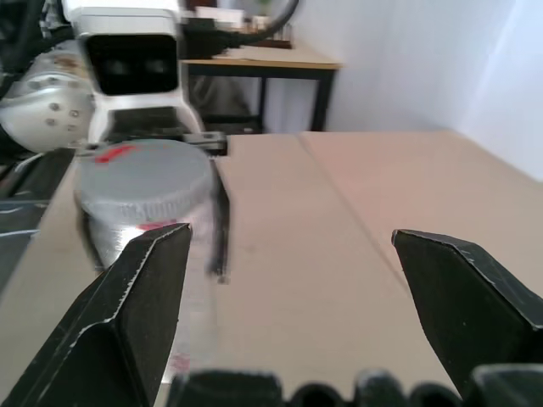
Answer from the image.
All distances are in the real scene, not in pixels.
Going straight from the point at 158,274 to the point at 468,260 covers 6.8 centimetres.
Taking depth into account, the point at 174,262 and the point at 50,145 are 20.2 centimetres apart.
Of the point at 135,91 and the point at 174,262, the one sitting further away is the point at 135,91.
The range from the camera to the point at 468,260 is 7.1 centimetres.
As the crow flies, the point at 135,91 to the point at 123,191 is 8.6 centimetres.
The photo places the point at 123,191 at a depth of 11.2 centimetres.
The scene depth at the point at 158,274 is 7.5 centimetres.
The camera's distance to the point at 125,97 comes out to 17.6 centimetres.
